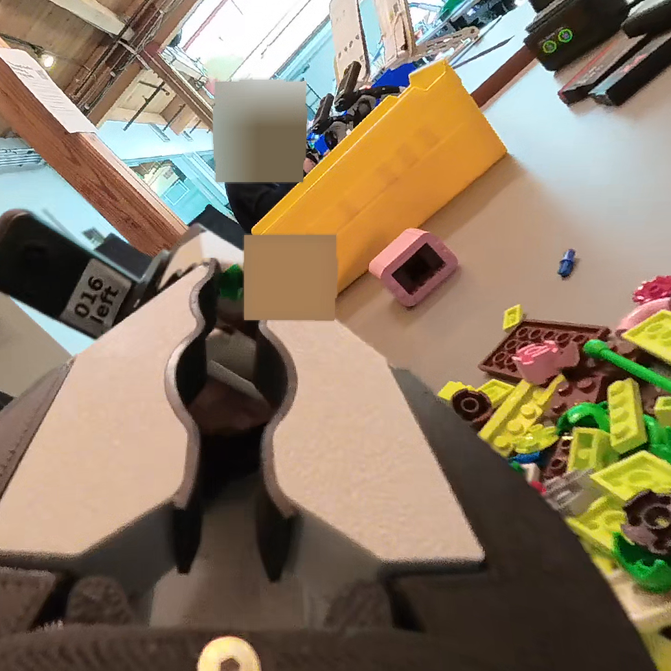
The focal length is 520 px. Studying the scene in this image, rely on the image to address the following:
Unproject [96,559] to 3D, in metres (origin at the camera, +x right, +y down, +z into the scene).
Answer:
(-0.030, 0.027, 0.060)

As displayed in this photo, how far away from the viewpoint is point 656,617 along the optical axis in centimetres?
13.0

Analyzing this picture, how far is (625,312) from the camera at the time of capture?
0.23 metres

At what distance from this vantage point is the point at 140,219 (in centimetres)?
190.7

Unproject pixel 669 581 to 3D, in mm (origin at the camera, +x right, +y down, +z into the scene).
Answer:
(67, 52, 131)

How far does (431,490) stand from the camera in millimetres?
77

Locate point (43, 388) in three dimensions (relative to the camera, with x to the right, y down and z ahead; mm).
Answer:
(-51, 9, 81)

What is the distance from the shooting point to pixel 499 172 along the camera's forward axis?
47.9cm

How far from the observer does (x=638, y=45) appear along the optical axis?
44.6 cm

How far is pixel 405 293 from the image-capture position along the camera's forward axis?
38.3 centimetres

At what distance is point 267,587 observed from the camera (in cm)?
25.4

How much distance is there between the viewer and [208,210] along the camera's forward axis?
2.98m
